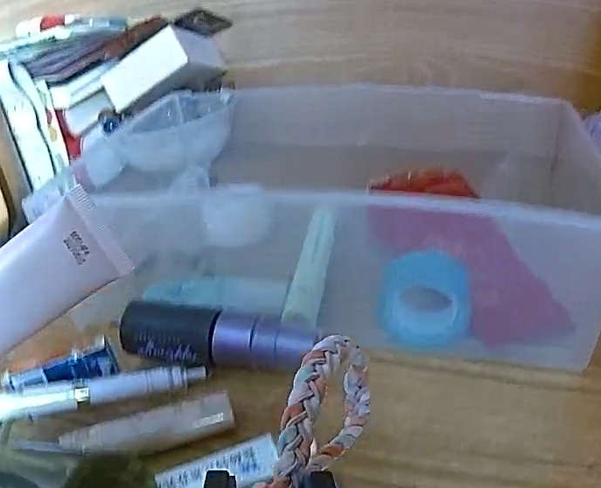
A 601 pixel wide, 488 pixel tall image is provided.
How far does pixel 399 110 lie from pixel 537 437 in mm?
209

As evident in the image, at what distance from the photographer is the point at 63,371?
8.12 inches

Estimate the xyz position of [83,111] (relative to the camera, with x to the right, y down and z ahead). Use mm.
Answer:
(-167, -111, 397)

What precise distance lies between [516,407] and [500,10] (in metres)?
0.297

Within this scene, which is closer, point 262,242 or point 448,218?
point 448,218

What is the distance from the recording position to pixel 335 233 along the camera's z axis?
0.653ft

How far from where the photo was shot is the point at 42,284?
0.153 meters

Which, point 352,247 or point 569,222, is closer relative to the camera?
point 569,222

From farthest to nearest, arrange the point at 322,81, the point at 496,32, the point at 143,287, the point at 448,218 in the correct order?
the point at 322,81 → the point at 496,32 → the point at 143,287 → the point at 448,218

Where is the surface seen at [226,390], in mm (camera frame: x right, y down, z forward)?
(-31, 60, 217)

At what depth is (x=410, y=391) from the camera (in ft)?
0.679

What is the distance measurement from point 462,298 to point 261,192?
8.6 cm

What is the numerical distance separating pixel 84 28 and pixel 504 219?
0.342 m

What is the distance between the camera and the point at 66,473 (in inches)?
4.89

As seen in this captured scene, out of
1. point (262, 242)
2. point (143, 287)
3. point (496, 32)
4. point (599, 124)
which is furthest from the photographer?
point (496, 32)

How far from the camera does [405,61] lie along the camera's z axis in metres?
0.400

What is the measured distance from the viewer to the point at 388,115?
0.324 metres

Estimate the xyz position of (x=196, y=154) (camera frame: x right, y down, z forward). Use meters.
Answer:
(-0.072, -0.065, 0.374)

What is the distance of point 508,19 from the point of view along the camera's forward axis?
0.359 metres

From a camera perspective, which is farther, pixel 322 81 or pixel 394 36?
pixel 322 81

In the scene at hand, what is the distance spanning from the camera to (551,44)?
35.7 centimetres

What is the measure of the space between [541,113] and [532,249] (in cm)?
15.6

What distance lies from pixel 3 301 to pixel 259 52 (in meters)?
0.335
